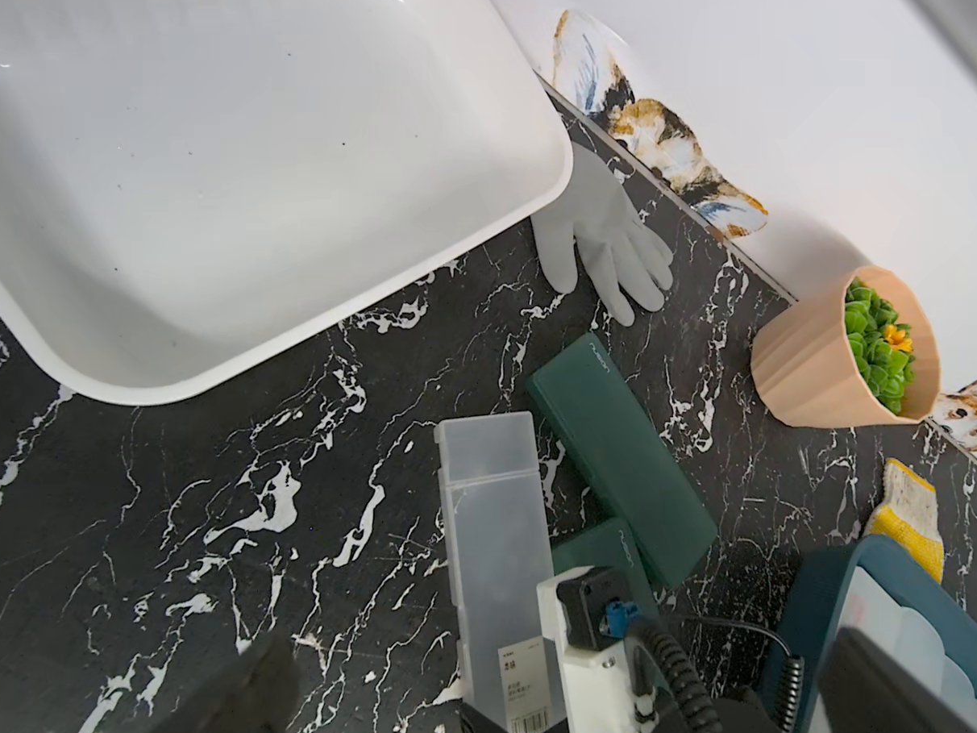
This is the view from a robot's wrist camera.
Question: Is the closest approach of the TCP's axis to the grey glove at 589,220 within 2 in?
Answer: Yes

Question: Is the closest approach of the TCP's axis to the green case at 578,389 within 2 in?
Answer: No

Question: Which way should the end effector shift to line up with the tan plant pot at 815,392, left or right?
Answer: Right

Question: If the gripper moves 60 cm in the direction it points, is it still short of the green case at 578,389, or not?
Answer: No

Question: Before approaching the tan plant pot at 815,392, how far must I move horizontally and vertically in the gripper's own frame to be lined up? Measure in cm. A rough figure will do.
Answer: Right by 22 cm and down by 16 cm

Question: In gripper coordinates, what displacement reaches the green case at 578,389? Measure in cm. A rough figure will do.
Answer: Right by 1 cm, down by 13 cm and forward by 31 cm

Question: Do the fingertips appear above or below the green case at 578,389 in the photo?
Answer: Below

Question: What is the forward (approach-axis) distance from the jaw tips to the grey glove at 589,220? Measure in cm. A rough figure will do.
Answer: Approximately 41 cm

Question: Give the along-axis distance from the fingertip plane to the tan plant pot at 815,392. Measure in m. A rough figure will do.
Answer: Approximately 0.35 m

